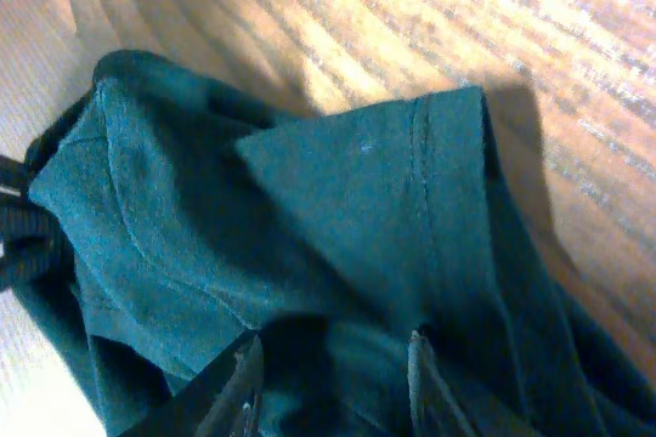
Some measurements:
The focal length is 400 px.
how much further forward from the fingertips to the cloth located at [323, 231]
Measure in cm. roughly 1.9 centimetres
How far is the cloth displaced sideways from the gripper fingers, in cm? left by 0.4 centimetres
How much up or down, in gripper terms, separates the jaws' aim from the cloth, in cm? up by 2.6 centimetres
